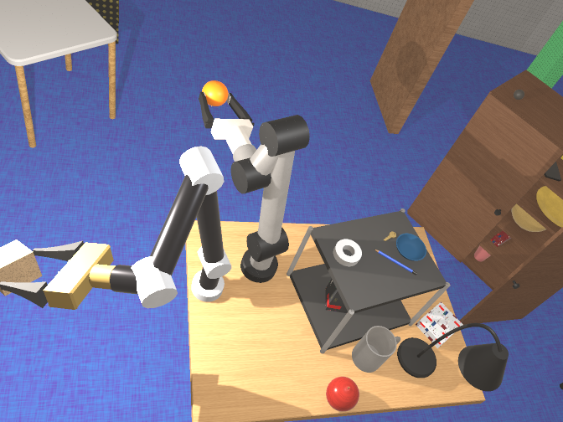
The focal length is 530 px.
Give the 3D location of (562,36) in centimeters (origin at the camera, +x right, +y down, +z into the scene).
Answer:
(135.1, -83.9, 246.9)

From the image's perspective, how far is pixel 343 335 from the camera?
4.601 ft

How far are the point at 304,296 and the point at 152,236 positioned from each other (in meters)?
0.949

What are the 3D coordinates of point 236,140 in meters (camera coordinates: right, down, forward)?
(-0.107, -0.170, 1.266)

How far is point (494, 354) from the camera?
1.145 meters

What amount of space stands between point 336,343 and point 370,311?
15.3 cm

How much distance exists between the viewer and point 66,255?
39.97 inches

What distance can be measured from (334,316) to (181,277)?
0.854 meters

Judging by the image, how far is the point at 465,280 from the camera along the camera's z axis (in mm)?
2431

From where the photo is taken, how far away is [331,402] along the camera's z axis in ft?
4.115

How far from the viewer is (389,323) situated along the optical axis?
4.787 feet

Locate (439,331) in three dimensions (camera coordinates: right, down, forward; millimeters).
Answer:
(446, 339, 1464)

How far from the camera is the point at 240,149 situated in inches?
48.93

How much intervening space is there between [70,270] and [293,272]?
26.73 inches

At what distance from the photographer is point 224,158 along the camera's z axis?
2.537m

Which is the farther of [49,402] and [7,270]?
[49,402]

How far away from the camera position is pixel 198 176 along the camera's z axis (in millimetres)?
955

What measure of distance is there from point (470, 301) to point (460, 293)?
0.180 ft

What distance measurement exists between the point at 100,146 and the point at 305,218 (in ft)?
3.202
